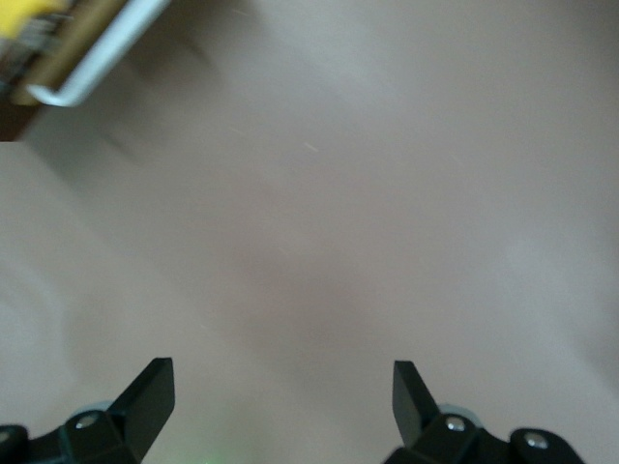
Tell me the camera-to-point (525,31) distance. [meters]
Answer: 0.452 meters
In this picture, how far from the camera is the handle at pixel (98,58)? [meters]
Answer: 0.359 meters
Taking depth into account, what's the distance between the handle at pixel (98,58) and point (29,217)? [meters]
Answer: 0.317 meters
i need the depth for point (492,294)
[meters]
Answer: 0.519 meters
